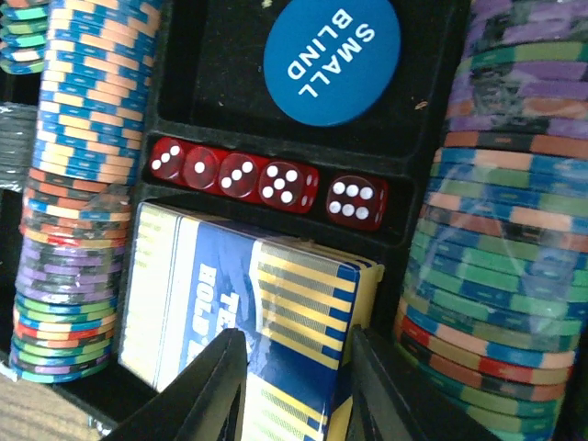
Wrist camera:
Operator: Is the blue disc at pixel 332,54 left or right of the robot hand?
Options: left | right
Robot: right
Operator: How far do I shift left or right to line up with the blue-backed card deck box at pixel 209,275?
Options: right by 1.1 in | left by 1.1 in
Robot: left by 1.1 in
Operator: In the wrist camera, up or down from the end effector centerline, how far is the blue disc at pixel 332,54?
Options: up by 2.8 in | down by 2.8 in
Robot: up by 2.8 in
Operator: How big a vertical shift, in the gripper's own frame, aims the gripper at the blue-backed card deck box?
Robot: up by 0.3 in
